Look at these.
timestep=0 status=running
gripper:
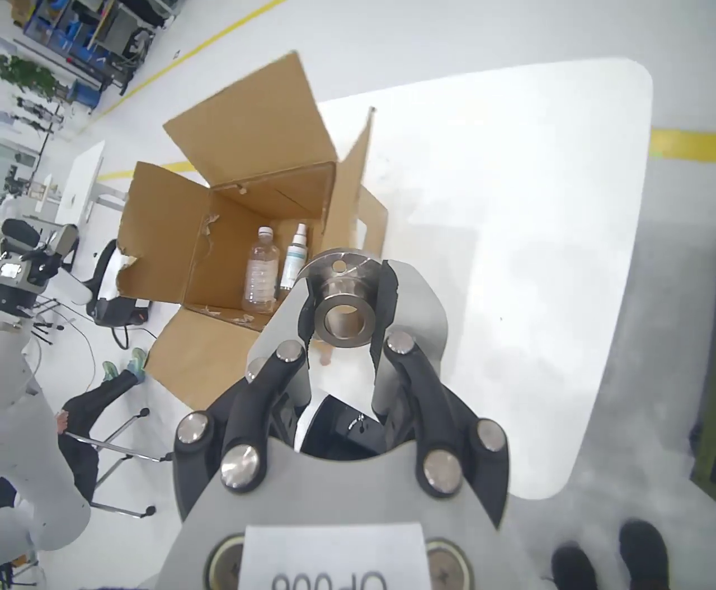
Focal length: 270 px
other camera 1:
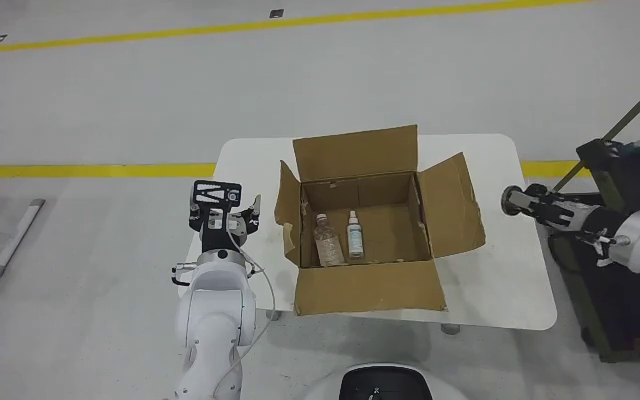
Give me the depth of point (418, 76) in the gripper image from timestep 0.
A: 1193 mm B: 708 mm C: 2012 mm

A

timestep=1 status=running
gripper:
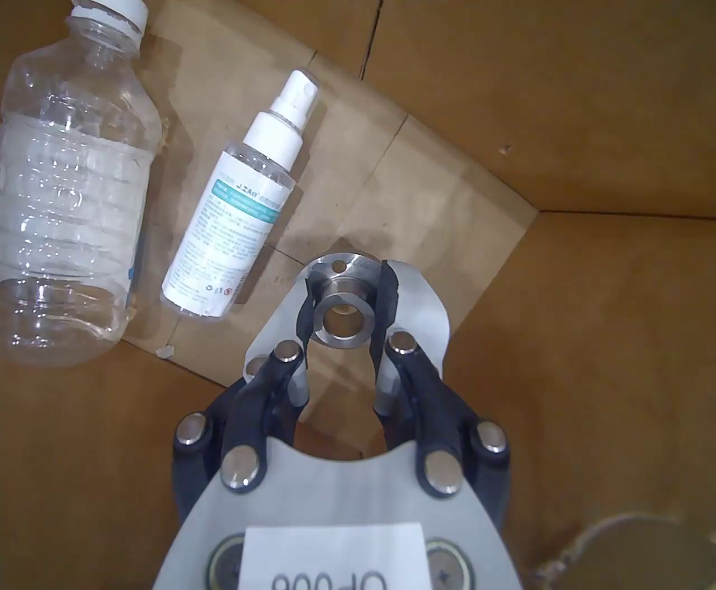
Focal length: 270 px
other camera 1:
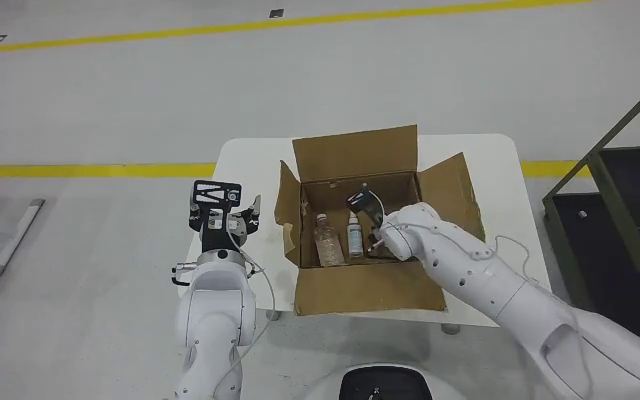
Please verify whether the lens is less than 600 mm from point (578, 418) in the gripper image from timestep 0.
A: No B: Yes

B

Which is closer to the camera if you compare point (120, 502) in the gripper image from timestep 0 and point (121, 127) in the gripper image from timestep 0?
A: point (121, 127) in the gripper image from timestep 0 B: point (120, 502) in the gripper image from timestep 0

B

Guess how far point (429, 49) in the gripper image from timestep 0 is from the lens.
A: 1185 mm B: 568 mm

A

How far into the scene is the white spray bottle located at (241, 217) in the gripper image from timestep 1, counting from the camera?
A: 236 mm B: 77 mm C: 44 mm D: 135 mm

D

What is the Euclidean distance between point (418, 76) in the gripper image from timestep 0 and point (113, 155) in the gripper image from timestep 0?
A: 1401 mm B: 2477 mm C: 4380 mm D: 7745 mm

C

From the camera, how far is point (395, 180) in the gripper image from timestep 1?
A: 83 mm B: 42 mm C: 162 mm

C

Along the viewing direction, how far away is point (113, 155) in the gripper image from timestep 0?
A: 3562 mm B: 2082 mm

A

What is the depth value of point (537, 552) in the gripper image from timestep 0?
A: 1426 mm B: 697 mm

B

